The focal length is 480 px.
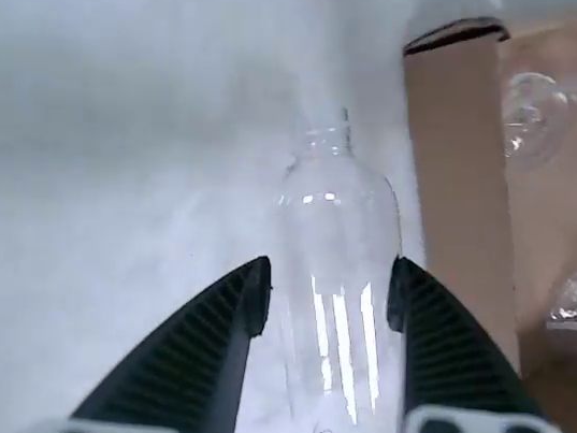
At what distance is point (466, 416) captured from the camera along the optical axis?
79 mm

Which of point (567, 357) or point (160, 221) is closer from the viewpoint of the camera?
point (160, 221)

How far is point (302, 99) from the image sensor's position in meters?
0.177

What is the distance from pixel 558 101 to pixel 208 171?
0.160m

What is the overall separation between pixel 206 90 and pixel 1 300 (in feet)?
0.307

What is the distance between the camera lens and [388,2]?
0.592ft

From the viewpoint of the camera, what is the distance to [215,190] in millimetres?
173

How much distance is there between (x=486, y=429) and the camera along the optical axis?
0.252ft

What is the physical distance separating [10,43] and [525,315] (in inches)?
9.33

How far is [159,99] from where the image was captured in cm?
16.2

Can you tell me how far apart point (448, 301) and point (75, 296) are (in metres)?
0.120

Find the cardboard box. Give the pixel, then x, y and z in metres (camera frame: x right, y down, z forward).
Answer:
(456,161), at (0.060, -0.020, 0.172)

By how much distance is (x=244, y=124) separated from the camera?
17.2 cm

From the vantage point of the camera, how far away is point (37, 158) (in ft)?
0.509

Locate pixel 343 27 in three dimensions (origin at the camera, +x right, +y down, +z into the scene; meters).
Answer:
(0.020, -0.069, 0.177)

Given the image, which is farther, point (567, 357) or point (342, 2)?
point (567, 357)

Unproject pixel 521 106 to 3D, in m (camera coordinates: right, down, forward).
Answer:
(0.103, -0.048, 0.209)
